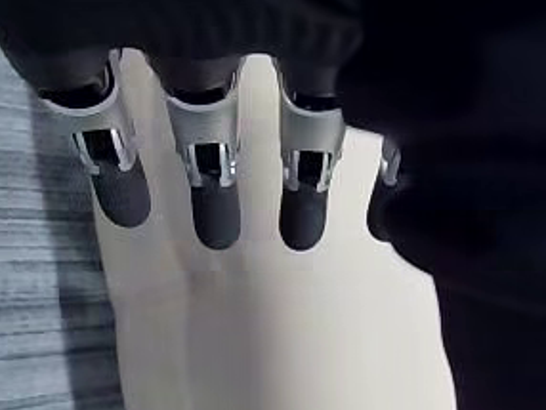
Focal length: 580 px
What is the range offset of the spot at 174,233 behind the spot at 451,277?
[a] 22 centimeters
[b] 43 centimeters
b
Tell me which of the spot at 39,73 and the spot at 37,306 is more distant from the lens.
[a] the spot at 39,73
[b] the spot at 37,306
b
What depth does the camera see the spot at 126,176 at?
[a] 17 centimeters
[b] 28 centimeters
a
